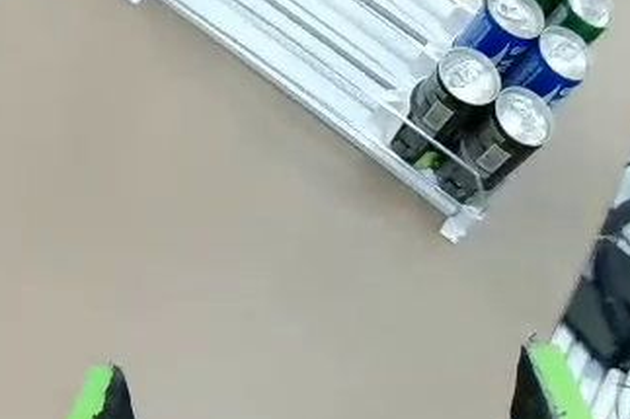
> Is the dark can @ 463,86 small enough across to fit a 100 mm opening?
Yes
